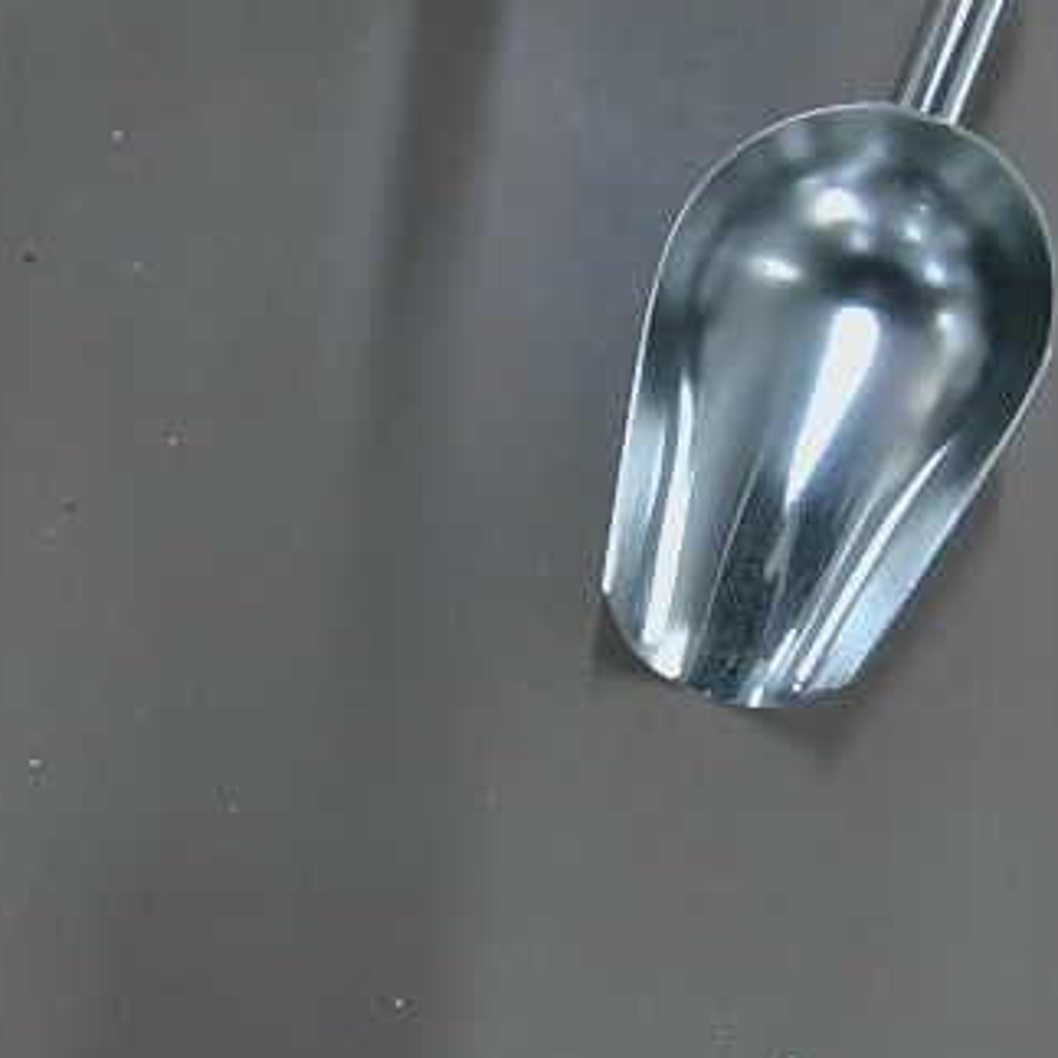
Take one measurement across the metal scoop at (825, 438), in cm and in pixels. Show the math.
Physical size ≈ 14.9 cm
Edge pixels: (771, 709), (893, 102)
Apparent size = √((893 - 771)² + (709 - 102)²) = 619 px
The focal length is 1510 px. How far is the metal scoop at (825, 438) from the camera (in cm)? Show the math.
Distance from the camera = focal length · physical size / apparent size = 1510 · 14.9 / 619 = 36.3 cm
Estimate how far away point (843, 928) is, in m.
0.392
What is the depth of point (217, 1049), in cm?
39.7
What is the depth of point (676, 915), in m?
0.395
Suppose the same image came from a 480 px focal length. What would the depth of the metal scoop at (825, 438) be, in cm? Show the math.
Distance from the camera = focal length · physical size / apparent size = 480 · 14.9 / 619 = 11.6 cm
